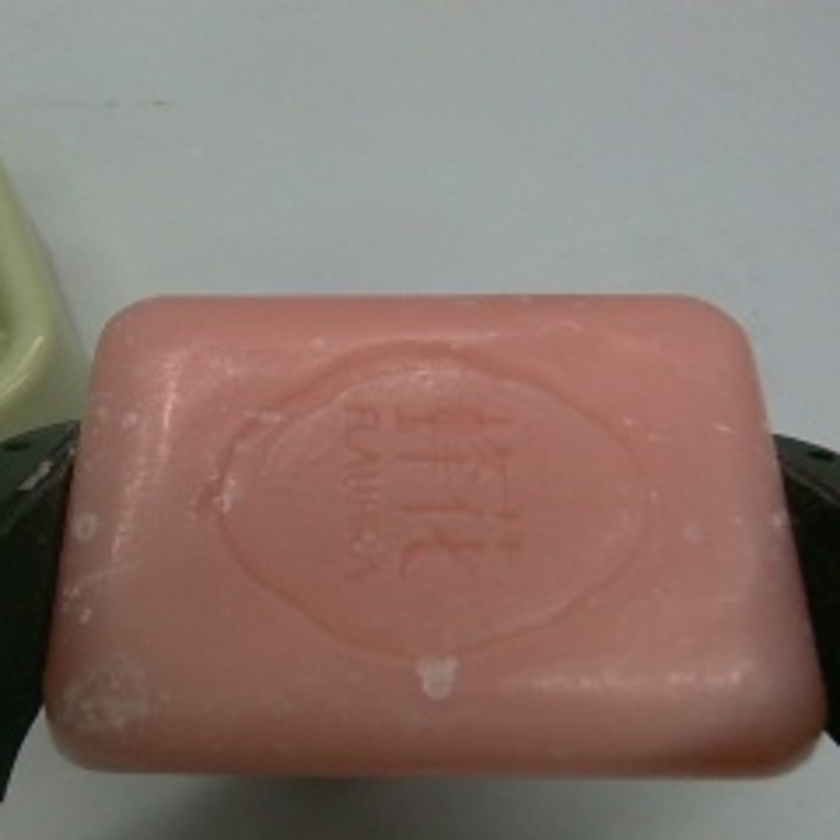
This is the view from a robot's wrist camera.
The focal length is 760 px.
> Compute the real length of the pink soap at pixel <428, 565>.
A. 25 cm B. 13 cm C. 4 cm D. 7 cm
D
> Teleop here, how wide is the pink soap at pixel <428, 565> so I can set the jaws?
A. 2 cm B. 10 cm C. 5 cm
C
